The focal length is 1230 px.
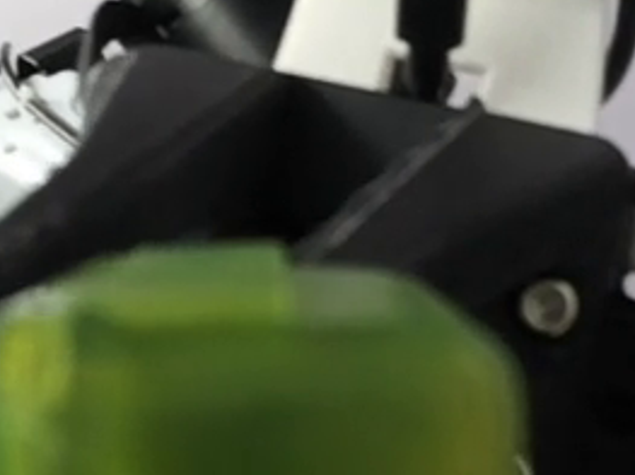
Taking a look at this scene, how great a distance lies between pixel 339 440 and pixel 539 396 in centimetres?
9.8

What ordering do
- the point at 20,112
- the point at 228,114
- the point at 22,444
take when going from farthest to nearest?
the point at 20,112 → the point at 228,114 → the point at 22,444

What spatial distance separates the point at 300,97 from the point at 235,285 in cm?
10.6

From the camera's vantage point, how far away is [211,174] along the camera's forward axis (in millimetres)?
145

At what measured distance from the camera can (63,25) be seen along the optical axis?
2.618 feet

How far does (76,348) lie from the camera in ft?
0.17

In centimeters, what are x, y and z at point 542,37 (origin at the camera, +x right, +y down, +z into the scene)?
(3.3, -2.9, 17.7)

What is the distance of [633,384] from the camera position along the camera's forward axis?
6.57 inches

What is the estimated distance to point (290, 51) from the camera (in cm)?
19.3

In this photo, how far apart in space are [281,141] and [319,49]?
0.03 meters

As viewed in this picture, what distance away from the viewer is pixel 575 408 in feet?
0.53

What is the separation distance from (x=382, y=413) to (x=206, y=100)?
10.1 cm

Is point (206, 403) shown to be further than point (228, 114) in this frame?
No

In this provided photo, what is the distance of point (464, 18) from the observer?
0.17 m

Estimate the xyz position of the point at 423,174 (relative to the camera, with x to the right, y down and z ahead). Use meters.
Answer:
(0.011, -0.007, 0.131)

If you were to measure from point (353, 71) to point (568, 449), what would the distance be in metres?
0.07

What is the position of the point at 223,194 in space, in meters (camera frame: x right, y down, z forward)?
(-0.011, -0.005, 0.150)

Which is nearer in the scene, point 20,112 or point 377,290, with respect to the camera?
point 377,290

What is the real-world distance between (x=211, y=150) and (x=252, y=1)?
115mm

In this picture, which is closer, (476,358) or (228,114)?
(476,358)

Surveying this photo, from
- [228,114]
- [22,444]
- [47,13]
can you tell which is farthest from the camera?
[47,13]

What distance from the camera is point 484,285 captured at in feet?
0.41

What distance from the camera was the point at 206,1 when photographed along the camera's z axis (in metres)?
0.25
